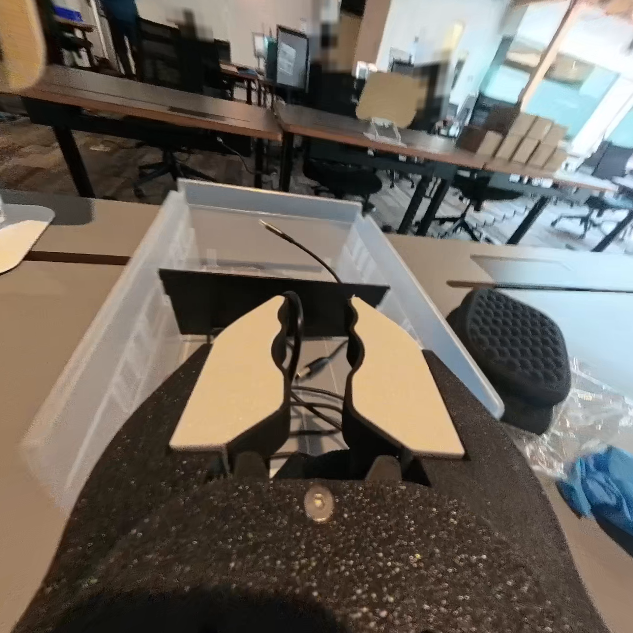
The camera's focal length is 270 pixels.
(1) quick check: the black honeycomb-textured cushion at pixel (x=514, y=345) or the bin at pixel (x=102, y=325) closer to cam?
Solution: the bin
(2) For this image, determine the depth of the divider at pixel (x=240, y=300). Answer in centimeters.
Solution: 23.4 centimeters
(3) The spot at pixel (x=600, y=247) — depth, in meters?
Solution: 2.839 meters
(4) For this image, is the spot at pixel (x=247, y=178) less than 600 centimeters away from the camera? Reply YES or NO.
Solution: YES
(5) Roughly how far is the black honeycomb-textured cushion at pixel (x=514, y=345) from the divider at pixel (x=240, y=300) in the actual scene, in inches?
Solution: 12.2 inches
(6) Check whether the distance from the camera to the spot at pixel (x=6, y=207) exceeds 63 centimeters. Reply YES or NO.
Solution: NO
